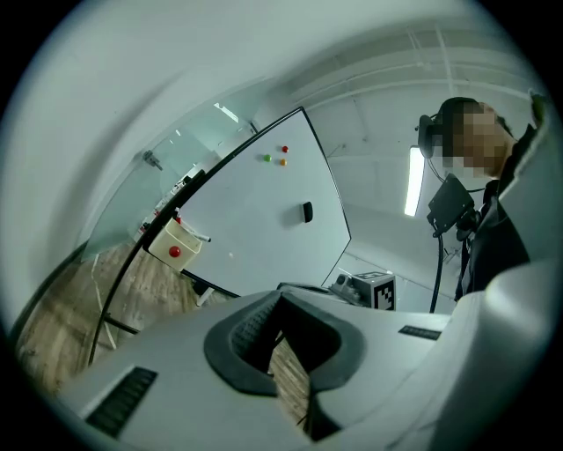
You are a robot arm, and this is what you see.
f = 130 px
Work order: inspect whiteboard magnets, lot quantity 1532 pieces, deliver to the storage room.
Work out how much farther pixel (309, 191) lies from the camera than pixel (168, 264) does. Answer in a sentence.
Pixel (309, 191) is more remote from the camera than pixel (168, 264) by 39.0 cm.
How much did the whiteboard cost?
Can't tell from the photo.
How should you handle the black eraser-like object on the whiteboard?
Grip its sides gently and pull straight off.
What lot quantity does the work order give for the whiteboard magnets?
The work order gives a lot quantity of 1532 pieces.
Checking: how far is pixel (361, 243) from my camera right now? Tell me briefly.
Along the camera's viewing axis, pixel (361, 243) is 296.3 cm out.
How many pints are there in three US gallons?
There are 24 US pints in three US gallons.
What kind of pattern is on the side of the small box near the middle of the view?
A black-and-white, blocky square marker.
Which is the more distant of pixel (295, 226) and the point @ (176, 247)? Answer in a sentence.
Ranking pixel (295, 226) and the point @ (176, 247) by depth, the farther comes out as pixel (295, 226).
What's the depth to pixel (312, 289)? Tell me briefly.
The distance between the lens and pixel (312, 289) is 21.7 cm.
